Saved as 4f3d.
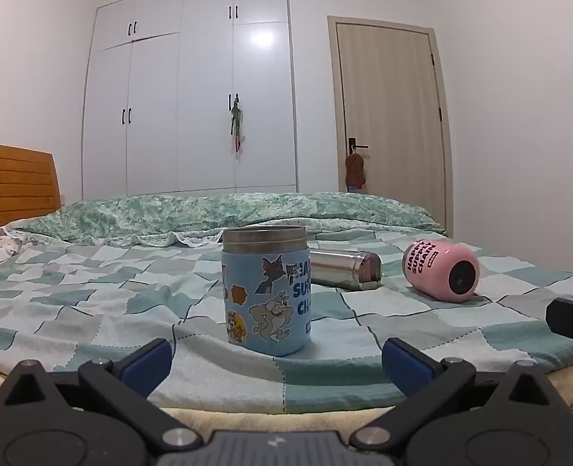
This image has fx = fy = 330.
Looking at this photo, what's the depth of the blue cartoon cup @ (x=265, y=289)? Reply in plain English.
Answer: Approximately 27.2 cm.
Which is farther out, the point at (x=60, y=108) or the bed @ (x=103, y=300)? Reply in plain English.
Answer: The point at (x=60, y=108) is the more distant one.
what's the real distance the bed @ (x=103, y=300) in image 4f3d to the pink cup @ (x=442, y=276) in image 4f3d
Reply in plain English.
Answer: Straight line: 48.2 cm.
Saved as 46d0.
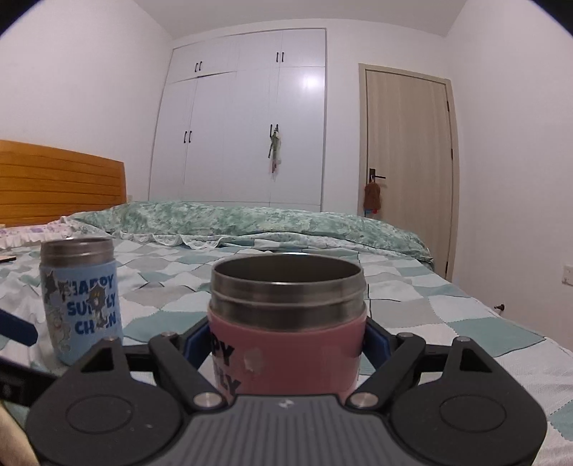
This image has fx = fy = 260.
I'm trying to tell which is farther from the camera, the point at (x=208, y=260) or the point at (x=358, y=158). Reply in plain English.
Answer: The point at (x=358, y=158) lies farther out.
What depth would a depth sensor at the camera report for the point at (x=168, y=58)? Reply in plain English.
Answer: 217.8 cm, roughly.
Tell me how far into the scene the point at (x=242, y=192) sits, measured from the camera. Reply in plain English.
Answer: Close to 226.9 cm.
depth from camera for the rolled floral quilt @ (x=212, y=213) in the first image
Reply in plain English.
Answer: The rolled floral quilt @ (x=212, y=213) in the first image sits about 121.8 cm away.
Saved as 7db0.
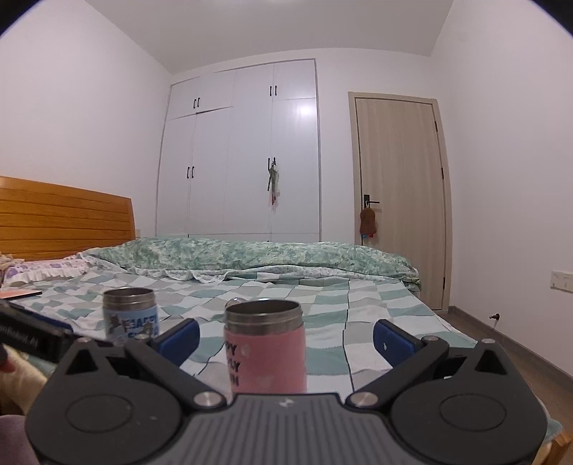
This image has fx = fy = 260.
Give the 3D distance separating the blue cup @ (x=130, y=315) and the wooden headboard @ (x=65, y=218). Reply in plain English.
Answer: I get 177.0 cm.
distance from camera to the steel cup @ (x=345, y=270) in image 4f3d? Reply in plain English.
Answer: About 49.1 cm from the camera.
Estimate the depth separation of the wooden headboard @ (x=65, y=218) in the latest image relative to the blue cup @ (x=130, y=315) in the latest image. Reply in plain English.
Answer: It's 107.9 cm farther away.
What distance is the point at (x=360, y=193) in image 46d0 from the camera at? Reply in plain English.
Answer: Maybe 210.7 cm.
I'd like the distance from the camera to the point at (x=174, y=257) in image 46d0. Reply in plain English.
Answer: 74.0 cm from the camera.
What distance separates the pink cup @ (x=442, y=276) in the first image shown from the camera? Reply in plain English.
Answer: Approximately 39.3 cm.
